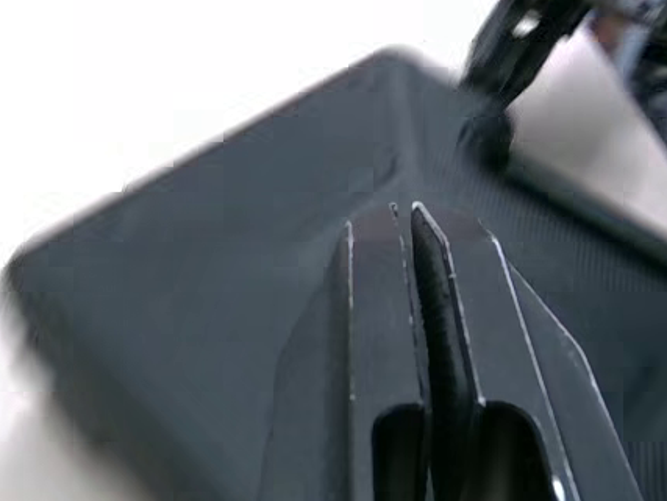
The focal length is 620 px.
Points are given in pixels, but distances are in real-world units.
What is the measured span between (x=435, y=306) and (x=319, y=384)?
16 mm

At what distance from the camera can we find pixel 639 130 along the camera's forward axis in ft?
1.220

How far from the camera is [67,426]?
199 mm

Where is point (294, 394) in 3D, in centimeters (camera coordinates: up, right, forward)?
(-1.5, -0.4, 6.3)

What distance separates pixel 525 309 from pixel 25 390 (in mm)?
191

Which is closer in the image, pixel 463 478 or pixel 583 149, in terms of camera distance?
pixel 463 478

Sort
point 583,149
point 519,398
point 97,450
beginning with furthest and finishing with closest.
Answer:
point 583,149 > point 97,450 > point 519,398

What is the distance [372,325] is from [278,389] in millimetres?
12

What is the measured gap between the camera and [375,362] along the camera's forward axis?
0.062 m

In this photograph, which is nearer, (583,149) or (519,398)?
(519,398)

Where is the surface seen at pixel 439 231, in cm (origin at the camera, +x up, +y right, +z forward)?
(0.2, 1.4, 7.8)

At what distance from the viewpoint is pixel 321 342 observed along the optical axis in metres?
0.066

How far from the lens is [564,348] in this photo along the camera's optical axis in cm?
6.3

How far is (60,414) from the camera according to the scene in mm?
201

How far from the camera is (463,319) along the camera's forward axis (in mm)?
65

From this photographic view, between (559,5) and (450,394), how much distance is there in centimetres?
30.5

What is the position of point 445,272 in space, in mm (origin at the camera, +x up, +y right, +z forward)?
(-3, 13, 71)

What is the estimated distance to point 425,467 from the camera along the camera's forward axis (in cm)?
6.1

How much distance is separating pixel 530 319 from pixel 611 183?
0.292 m

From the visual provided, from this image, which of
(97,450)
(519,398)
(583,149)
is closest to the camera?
(519,398)

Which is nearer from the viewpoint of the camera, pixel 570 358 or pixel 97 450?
pixel 570 358

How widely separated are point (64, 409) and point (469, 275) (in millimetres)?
170

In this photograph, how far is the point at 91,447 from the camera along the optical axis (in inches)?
7.65
